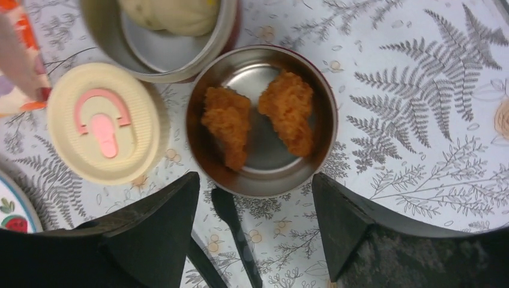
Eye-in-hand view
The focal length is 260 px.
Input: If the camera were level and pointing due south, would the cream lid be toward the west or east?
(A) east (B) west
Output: (A)
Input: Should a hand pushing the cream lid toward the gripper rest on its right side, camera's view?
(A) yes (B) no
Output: (B)
